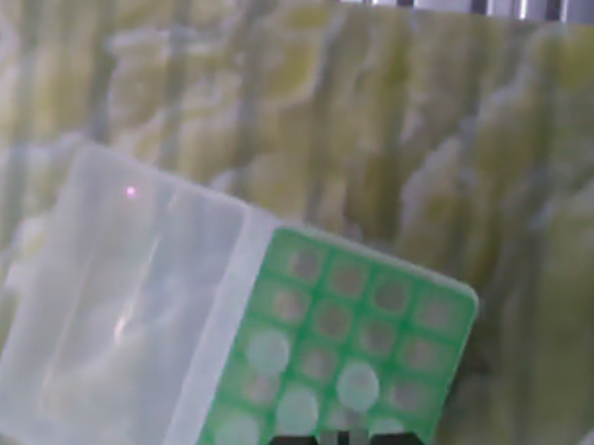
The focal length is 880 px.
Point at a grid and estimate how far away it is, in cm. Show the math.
Position in the image: (351, 330)
Endpoints: (234, 346), (437, 417)
Size in the image = √((437 − 234)² + (417 − 346)²) = 215 px
True size ≈ 8.1 cm
Depth = focal length × true size / size in the image = 880 × 8.1 / 215 = 33.2 cm
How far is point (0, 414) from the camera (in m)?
0.473
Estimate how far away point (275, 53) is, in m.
0.471
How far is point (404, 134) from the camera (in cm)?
47.0
